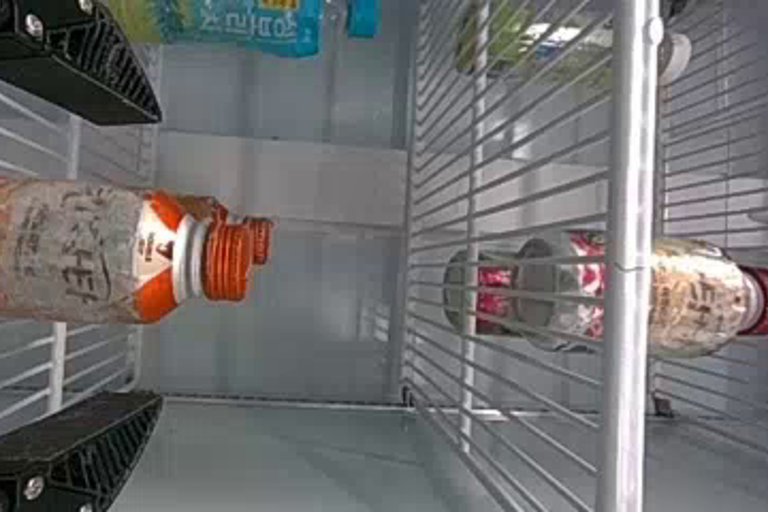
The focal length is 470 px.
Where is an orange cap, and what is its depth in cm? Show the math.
Location: (227, 252)
Opposite edges: (228, 225), (228, 299)
Size in pixels = 299 - 225 = 74 px
True size ≈ 3.6 cm
Depth = focal length · true size / size in pixels = 470 · 3.6 / 74 = 22.9 cm
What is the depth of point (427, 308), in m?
0.495
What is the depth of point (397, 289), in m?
0.514
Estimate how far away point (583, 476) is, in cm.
34.5
